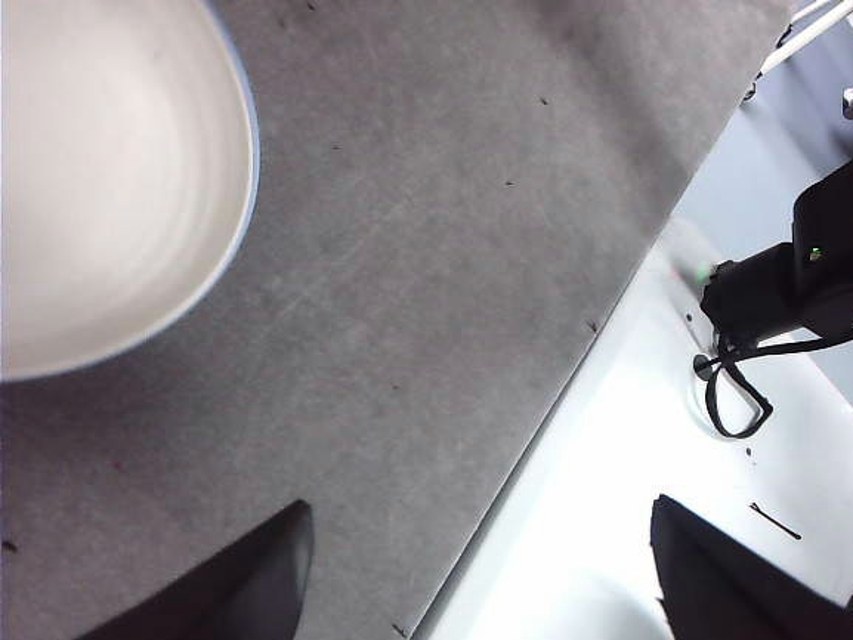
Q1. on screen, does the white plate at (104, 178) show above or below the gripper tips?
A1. above

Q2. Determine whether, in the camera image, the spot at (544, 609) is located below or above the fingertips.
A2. below

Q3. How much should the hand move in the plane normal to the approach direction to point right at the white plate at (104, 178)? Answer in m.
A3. left 0.156, up 0.043

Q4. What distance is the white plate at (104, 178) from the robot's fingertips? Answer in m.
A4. 0.240

